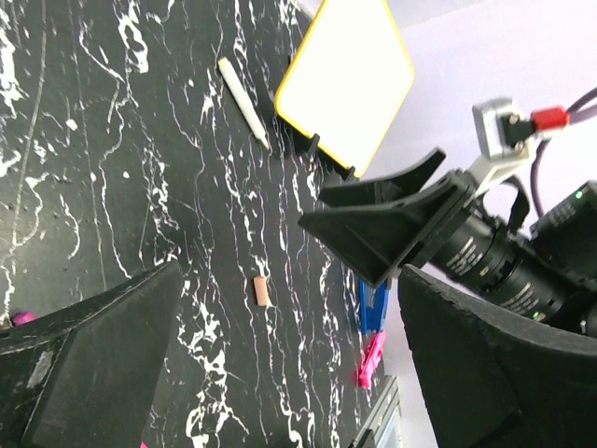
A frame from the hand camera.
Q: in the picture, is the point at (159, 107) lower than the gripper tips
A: no
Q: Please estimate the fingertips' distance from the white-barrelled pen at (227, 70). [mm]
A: 312 mm
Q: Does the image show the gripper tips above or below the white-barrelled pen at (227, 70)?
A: below
